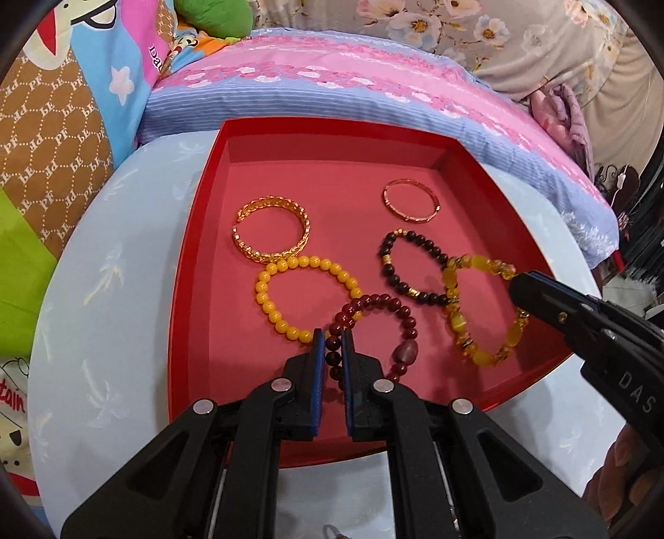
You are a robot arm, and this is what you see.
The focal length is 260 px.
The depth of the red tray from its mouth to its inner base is 4.6cm.
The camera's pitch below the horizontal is 57 degrees.
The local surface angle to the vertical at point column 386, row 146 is 4 degrees.
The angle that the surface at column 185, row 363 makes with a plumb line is 1 degree.
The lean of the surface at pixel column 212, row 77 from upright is 88 degrees.
